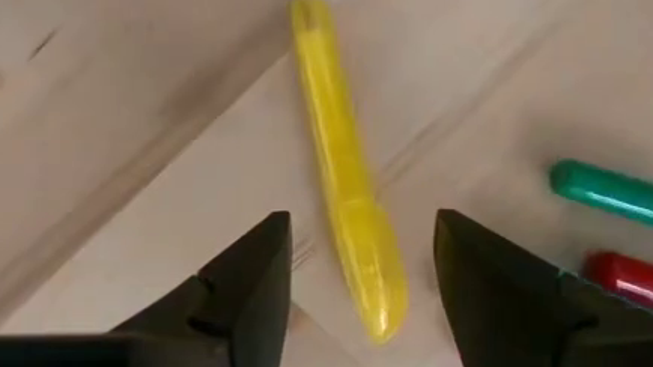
Query: How far am I from the yellow marker at (348,190), measured at the fingertips?
Result: ~0.016 metres
